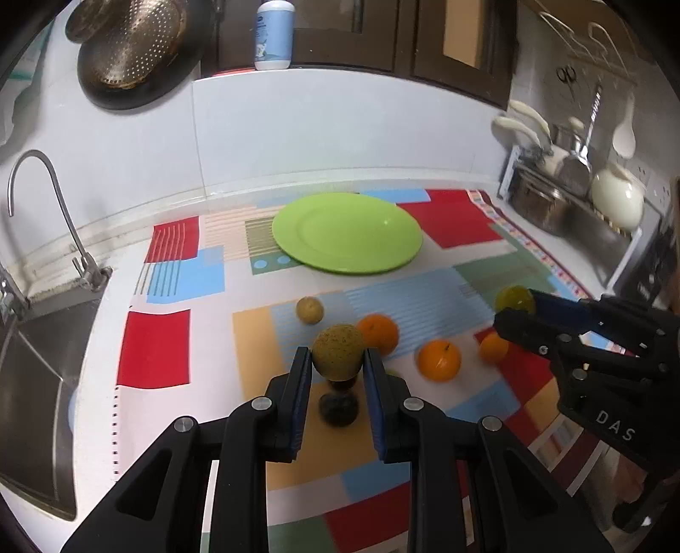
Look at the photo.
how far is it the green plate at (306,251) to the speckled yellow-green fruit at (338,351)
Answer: approx. 0.226 metres
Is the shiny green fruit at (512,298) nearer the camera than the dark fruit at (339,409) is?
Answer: yes
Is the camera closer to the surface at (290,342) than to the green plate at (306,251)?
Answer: yes
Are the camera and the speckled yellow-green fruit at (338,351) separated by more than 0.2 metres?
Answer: no
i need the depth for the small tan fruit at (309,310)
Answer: approx. 0.248 metres
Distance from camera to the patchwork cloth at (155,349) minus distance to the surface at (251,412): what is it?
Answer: approx. 0.148 metres
